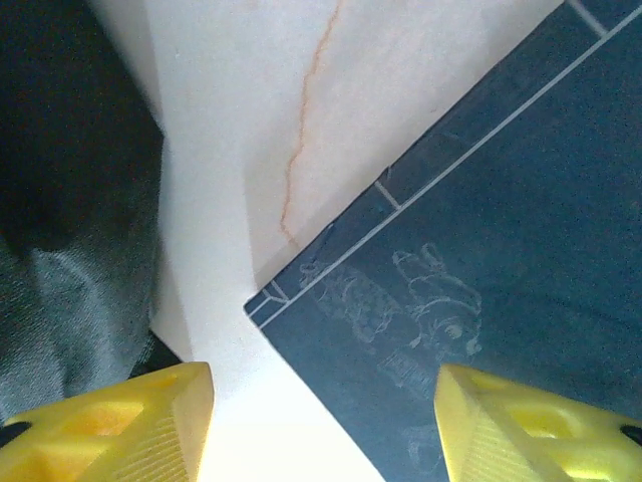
Between the spot at x=588, y=357 and the spot at x=464, y=406, what's the distance?
(a) 3.4 centimetres
(b) 0.9 centimetres
(c) 1.7 centimetres
(d) 0.4 centimetres
a

If you stretched a string from the spot at x=564, y=238 straight to the spot at x=468, y=151, how long would it be?
(a) 2.7 centimetres
(b) 1.0 centimetres
(c) 0.6 centimetres
(d) 1.6 centimetres
a

Depth reading at the spot at x=485, y=76?
(a) 8.0 centimetres
(b) 15.3 centimetres
a

Can you tell how far the spot at x=447, y=226 is from the camera?
(a) 4.2 centimetres
(b) 9.2 centimetres
b

In this picture, how far from the camera is the spot at x=464, y=406?
(a) 7.6 centimetres
(b) 4.3 centimetres
a

